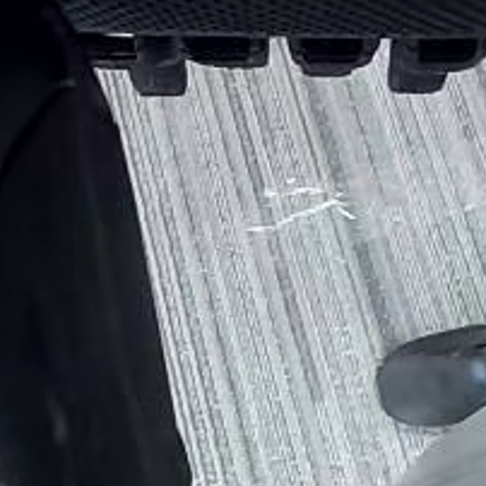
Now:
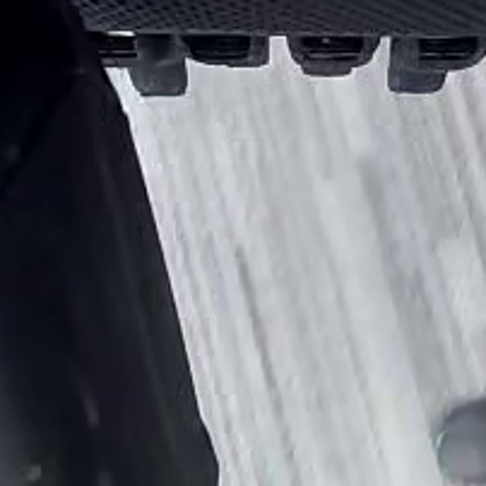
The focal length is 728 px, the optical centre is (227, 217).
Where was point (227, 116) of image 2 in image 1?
out of view
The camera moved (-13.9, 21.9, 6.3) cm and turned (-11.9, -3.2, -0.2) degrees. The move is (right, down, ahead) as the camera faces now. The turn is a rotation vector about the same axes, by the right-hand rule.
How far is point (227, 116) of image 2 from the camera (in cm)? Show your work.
Match in image 1: out of view, so can't triangulate
Depth by eye ≈ 65.7 cm
